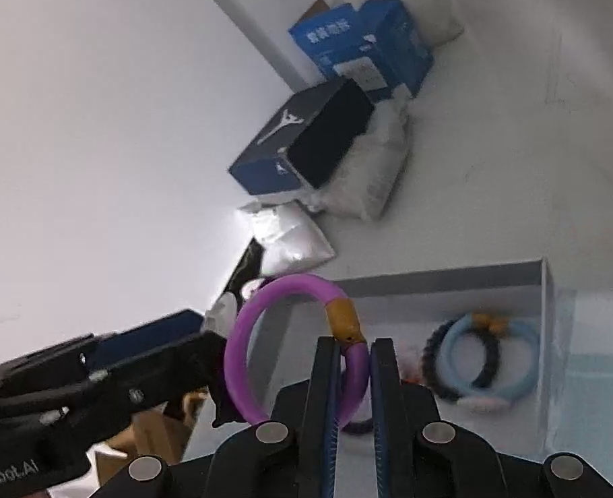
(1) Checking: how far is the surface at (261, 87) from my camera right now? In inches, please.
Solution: That's 46.2 in.
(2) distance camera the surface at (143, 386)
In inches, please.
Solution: I'd say 4.9 in.
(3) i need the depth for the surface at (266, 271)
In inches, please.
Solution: That's 43.4 in.
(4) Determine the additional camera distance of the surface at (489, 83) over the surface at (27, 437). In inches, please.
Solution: It's 37.9 in farther away.
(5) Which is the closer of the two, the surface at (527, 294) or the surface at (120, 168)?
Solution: The surface at (527, 294), by the look of it.
